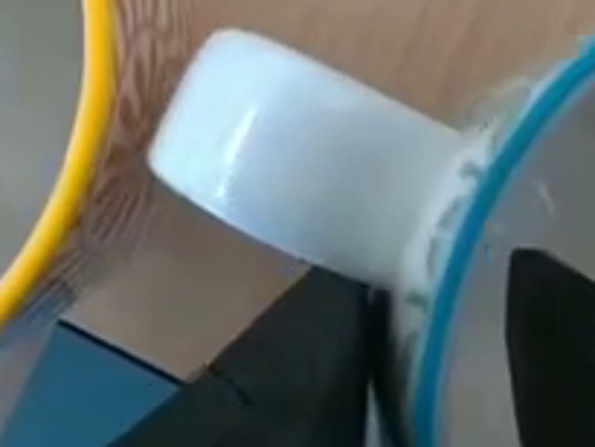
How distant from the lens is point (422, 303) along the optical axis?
0.079m

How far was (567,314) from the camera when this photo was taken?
0.285 feet

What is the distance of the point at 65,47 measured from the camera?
18.0 centimetres

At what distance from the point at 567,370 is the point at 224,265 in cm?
11.9

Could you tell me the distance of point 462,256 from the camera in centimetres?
7.6

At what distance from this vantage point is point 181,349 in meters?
0.200

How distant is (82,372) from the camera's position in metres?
0.235

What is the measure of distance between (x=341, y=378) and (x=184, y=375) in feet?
0.414

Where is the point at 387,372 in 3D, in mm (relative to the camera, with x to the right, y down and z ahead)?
(8, 13, 87)

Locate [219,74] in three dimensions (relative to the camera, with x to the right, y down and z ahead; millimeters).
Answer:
(-8, -15, 93)

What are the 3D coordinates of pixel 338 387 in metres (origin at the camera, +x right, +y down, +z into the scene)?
(0.003, 0.013, 0.078)

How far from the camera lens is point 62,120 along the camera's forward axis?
18.3 cm

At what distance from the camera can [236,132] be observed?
0.296 feet

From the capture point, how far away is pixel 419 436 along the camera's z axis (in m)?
0.077
